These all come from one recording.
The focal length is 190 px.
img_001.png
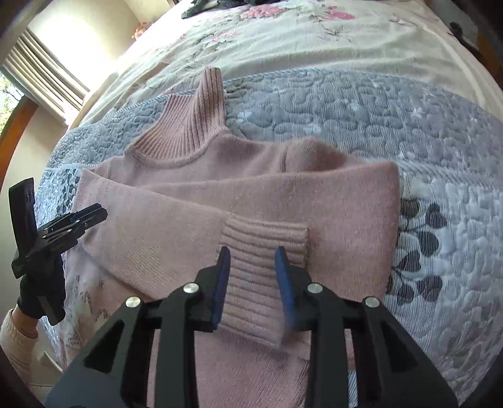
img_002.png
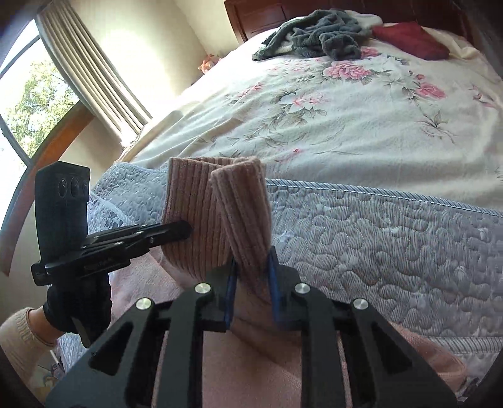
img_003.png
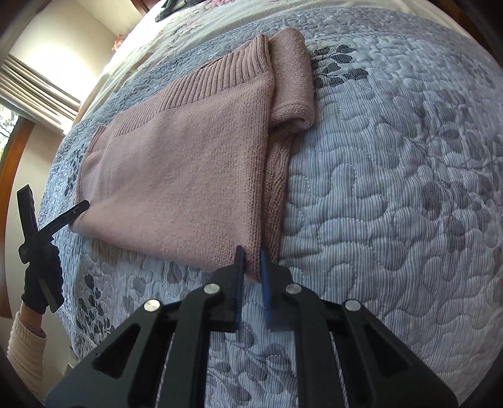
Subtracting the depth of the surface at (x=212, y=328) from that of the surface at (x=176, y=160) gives 12.3 centimetres.
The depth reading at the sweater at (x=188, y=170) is 18.3 centimetres.
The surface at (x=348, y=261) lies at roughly 10.2 centimetres from the camera.
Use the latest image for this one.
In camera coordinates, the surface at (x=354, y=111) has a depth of 12.6 centimetres.
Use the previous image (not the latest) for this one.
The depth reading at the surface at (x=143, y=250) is 14.2 centimetres.
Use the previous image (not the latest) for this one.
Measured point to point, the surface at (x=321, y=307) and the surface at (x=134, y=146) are 80.2 centimetres apart.
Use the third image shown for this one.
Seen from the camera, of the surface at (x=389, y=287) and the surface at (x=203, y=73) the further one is the surface at (x=203, y=73).
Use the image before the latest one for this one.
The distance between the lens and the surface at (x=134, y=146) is 63.8 centimetres.
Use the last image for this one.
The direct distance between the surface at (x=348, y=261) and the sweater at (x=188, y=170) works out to 16.1 centimetres.
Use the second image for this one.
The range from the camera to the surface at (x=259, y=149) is 34.4 centimetres.
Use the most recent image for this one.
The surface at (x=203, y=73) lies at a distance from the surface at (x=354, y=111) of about 19.5 centimetres.
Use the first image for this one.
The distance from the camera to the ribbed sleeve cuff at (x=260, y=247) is 14.2 centimetres.
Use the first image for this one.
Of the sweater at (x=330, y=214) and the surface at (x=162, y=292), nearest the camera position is the sweater at (x=330, y=214).
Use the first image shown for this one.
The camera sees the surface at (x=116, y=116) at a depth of 35.0 centimetres.
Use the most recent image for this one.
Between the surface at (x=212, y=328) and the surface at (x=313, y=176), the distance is 10.9 centimetres.
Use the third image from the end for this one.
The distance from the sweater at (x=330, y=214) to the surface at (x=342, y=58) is 27.2 centimetres.
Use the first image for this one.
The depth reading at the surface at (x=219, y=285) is 8.5 centimetres.
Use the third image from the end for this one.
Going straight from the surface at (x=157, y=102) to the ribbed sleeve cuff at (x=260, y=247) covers 36.7 centimetres.
